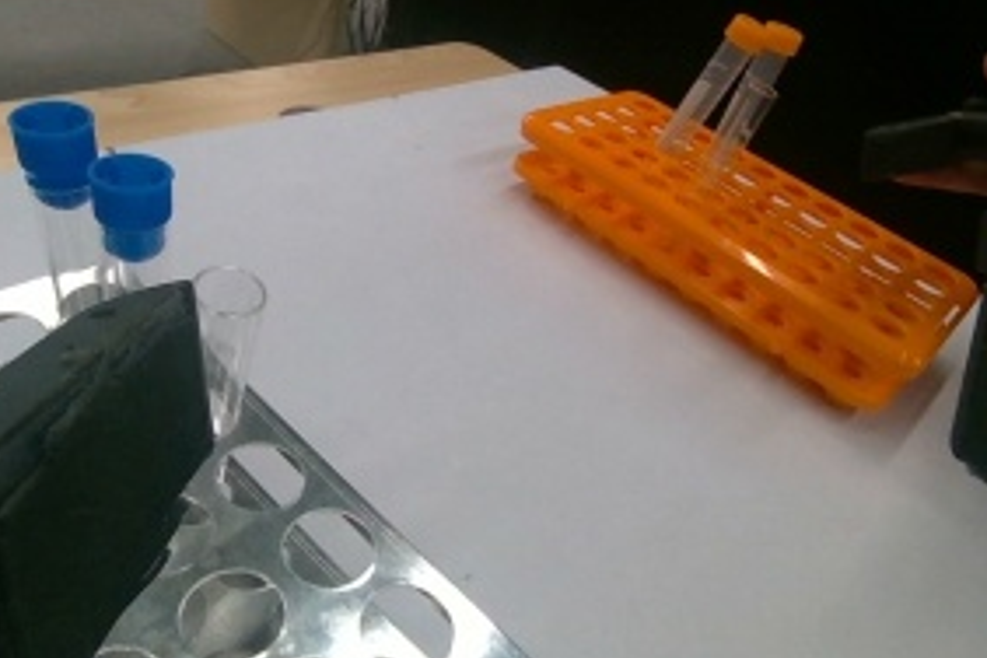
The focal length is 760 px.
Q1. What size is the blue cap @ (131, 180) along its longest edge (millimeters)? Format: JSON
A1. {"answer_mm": 23}

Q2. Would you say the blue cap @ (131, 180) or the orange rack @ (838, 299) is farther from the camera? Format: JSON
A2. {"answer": "orange rack"}

